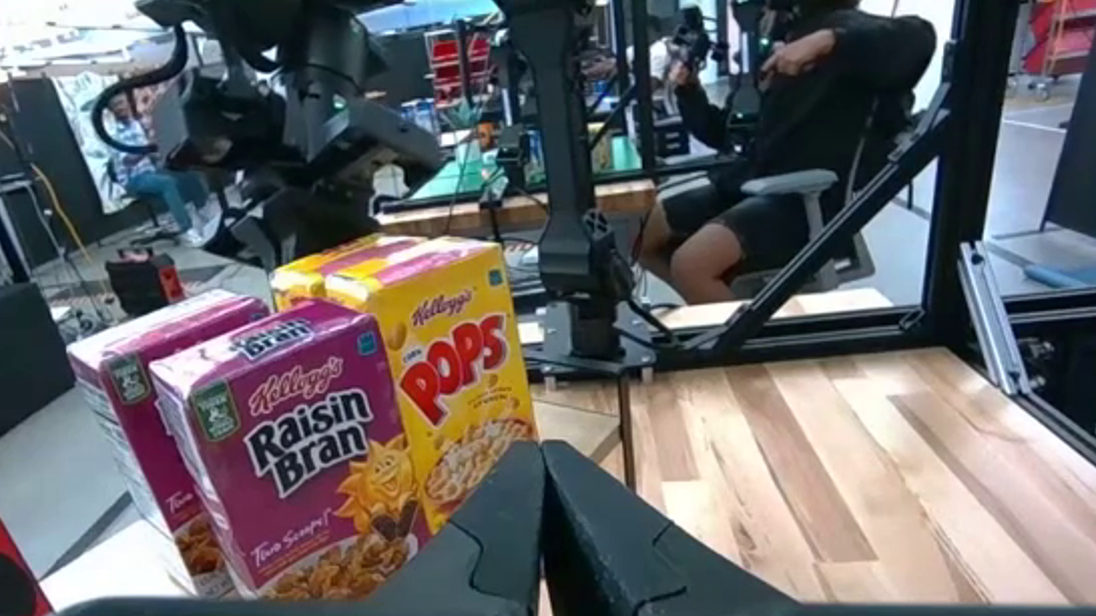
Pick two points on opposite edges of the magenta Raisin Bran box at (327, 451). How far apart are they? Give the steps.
Actual span: about 7.4 cm
Edges: (204, 499), (399, 424)
Span in pixels = sqrt((399 - 204)^2 + (499 - 424)^2) = 209 px
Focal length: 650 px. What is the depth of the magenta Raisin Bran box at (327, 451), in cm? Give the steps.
Distance = focal length * actual span / span in pixels = 650 * 7.4 / 209 = 23.0 cm
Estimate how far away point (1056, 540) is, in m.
0.43
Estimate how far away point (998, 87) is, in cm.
58.3
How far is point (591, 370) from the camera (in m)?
0.72
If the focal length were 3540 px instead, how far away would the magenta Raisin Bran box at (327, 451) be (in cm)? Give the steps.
Distance = focal length * actual span / span in pixels = 3540 * 7.4 / 209 = 125.3 cm
